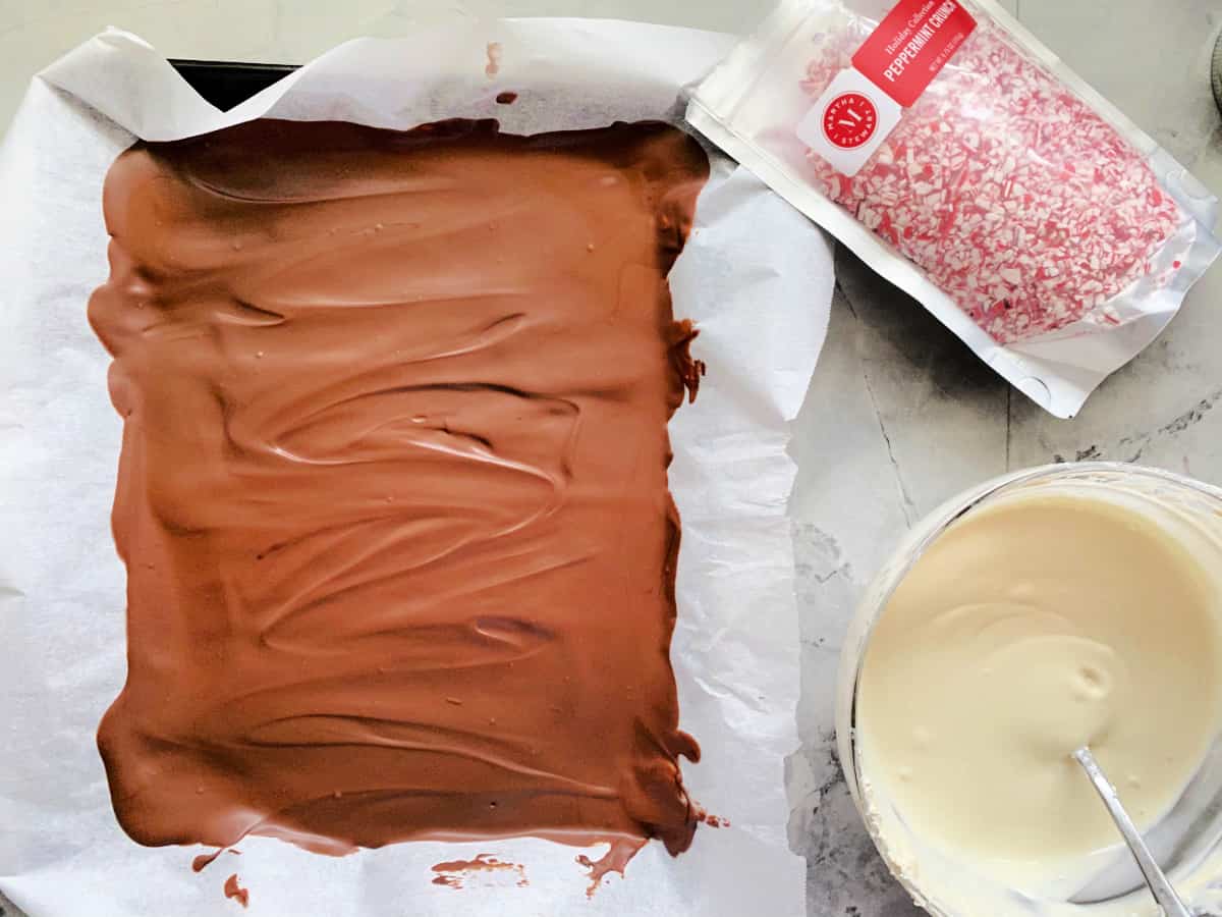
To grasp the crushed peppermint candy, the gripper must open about 9.1 cm.
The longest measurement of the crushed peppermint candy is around 16.0 cm.
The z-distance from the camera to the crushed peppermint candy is 53.2 cm.
